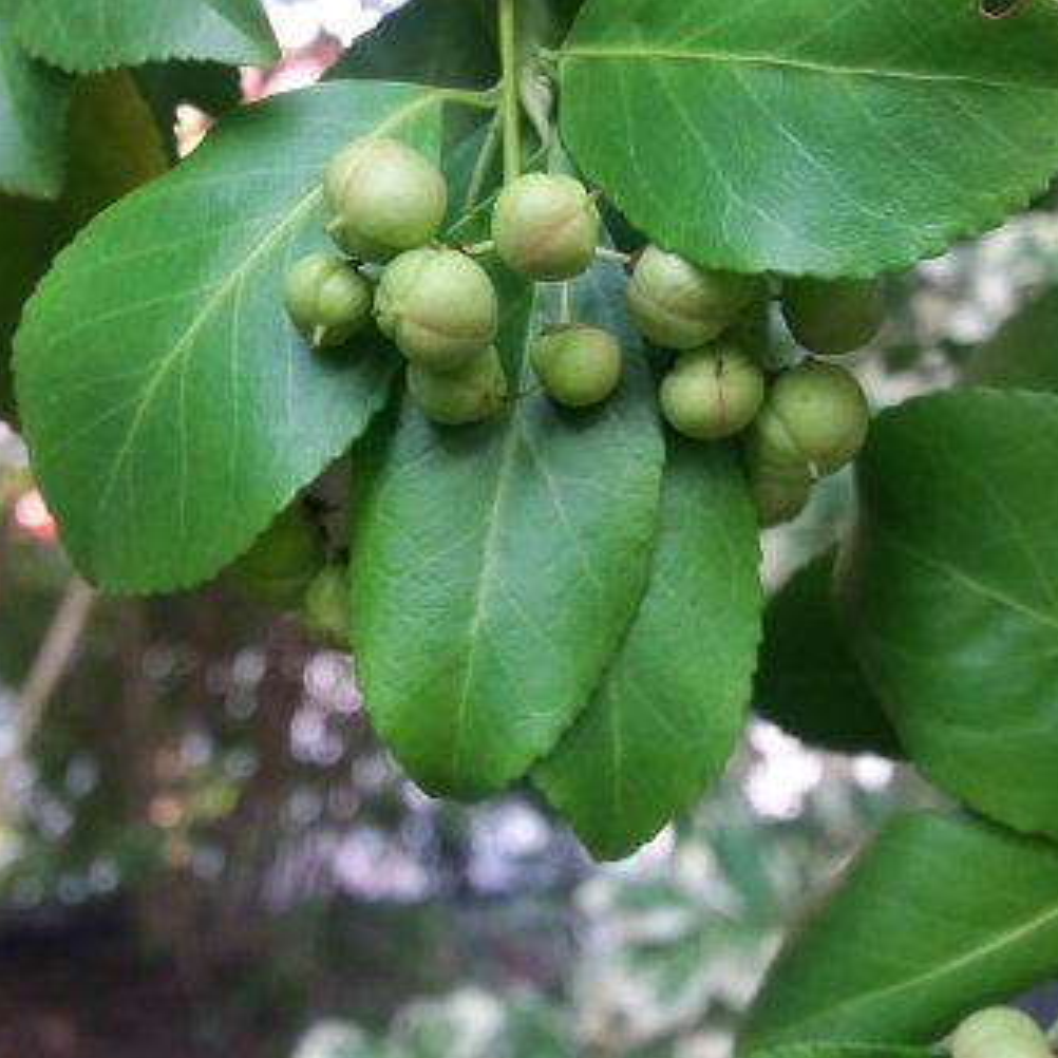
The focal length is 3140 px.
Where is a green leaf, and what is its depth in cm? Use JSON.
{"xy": [498, 562], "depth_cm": 21.2}
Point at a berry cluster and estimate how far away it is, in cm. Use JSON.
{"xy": [581, 353], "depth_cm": 20.9}
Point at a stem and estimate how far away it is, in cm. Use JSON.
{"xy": [508, 77], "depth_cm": 22.0}
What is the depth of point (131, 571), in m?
0.219
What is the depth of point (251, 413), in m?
0.213
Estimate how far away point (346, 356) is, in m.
0.214
